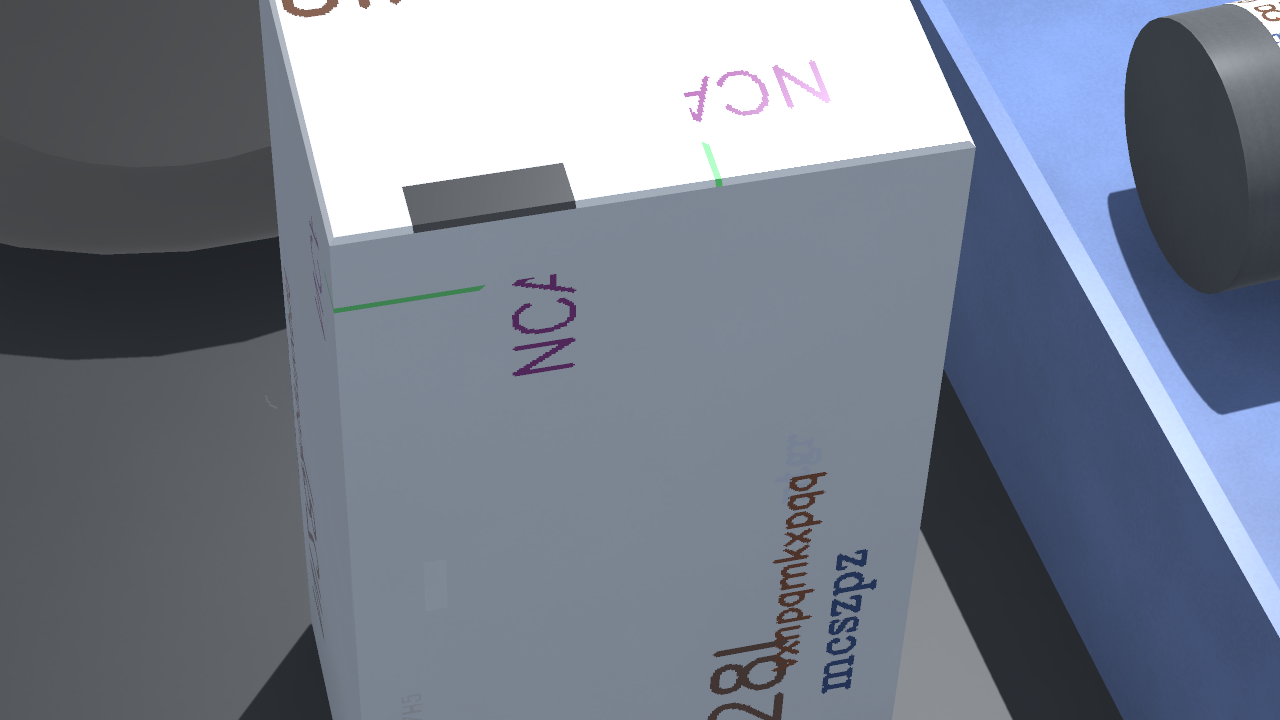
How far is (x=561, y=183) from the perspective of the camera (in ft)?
1.471

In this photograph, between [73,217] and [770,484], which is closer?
[770,484]

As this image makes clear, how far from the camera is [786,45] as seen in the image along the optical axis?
469 mm

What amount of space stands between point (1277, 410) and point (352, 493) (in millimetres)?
247

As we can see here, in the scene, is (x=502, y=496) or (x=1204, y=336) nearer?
(x=502, y=496)

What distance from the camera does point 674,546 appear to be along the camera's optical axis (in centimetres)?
51.0

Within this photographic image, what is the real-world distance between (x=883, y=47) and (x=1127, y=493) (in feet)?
0.453

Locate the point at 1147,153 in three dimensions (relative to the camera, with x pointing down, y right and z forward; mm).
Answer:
(-45, 110, 679)

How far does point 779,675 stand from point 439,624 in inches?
2.64

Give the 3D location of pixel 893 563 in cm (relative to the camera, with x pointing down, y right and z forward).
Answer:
(3.4, 4.3, 52.7)

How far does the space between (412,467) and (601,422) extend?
0.030m

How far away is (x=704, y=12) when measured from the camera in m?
0.474

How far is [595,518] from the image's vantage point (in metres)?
0.499

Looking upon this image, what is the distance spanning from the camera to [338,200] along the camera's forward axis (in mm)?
445

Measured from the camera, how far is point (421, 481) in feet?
1.582

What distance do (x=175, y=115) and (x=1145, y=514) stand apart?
25.0 cm

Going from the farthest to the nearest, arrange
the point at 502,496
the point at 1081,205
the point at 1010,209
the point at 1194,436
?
the point at 1081,205, the point at 1194,436, the point at 1010,209, the point at 502,496

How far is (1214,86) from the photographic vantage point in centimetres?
63.8

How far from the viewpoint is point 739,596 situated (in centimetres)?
52.4

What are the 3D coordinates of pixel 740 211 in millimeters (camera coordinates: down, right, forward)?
(-22, 15, 455)

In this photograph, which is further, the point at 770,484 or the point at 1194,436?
the point at 1194,436

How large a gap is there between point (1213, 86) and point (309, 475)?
8.24 inches

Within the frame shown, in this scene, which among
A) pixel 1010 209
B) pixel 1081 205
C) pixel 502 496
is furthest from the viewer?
pixel 1081 205
